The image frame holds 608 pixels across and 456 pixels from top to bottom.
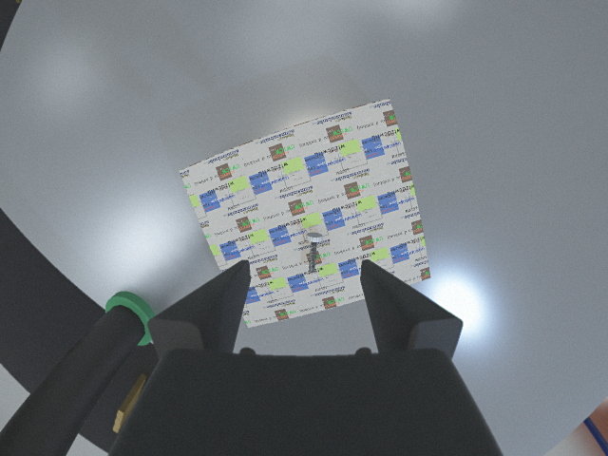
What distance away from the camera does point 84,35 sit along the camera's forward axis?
249mm

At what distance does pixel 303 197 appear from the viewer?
24.7cm

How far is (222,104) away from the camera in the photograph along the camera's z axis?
0.282 metres

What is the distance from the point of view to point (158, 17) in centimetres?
24.7

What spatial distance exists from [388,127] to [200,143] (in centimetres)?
19.9

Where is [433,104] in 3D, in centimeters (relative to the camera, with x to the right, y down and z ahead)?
(14.2, -13.5, 27.2)

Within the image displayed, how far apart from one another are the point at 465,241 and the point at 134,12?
511 mm

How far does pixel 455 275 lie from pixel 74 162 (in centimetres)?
54.3

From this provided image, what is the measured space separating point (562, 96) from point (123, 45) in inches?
23.06

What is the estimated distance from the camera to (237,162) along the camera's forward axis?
240mm

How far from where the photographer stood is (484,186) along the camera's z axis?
0.969 feet

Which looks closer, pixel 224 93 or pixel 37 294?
pixel 224 93

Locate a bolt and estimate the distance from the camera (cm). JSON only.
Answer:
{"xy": [313, 249], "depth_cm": 25.1}

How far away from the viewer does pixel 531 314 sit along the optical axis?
35.0 centimetres

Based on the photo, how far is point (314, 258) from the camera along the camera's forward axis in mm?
254

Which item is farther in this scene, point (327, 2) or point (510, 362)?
point (510, 362)

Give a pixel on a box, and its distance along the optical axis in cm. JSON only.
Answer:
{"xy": [312, 193], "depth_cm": 24.5}

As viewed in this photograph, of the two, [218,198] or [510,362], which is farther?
[510,362]

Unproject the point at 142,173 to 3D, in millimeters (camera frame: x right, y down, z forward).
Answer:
(-197, -67, 307)
